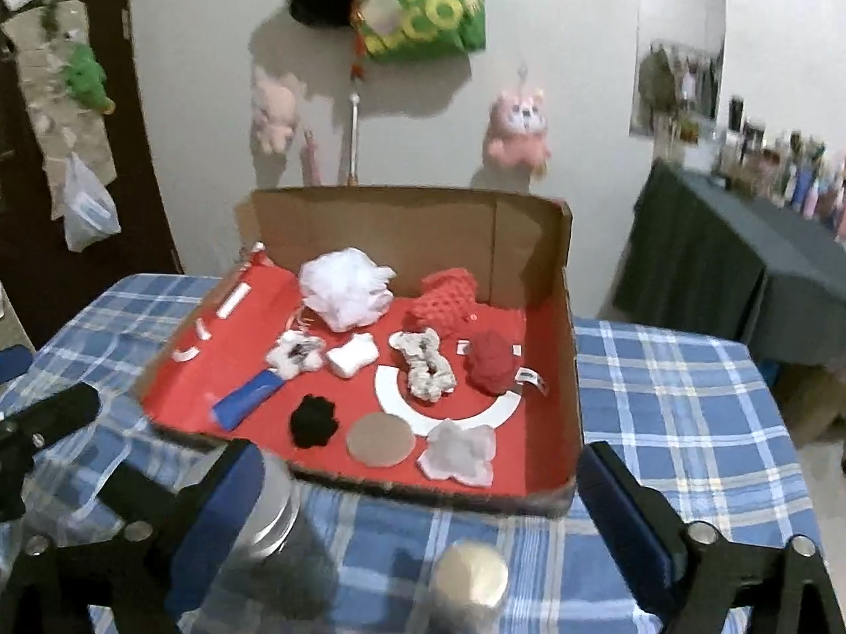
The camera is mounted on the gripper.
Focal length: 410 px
In the camera image, the gold-lidded jar located at (469, 576) is absent from which side of the black scrunchie located at (314, 422): left or right? Format: JSON Answer: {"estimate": "left"}
Which side edge of the image is the gold-lidded jar located at (469, 576) not nearer to than the blue roll, right or left? Format: JSON Answer: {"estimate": "left"}
After rotating the image 180 degrees, would the metal-capped jar located at (271, 509) be shown lower than the red ball? Format: JSON Answer: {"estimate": "no"}
If the blue roll rolls and bumps the red ball, does the red ball get pushed right or left as the camera sees it? Format: JSON Answer: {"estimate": "right"}
Pulled directly away from the camera, would the metal-capped jar located at (271, 509) lead the way ahead of the red ball? Format: JSON Answer: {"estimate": "no"}
For the metal-capped jar located at (271, 509) to be deleted by the crop, which half of the frame should be trimmed off, left or right? Format: JSON Answer: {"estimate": "left"}
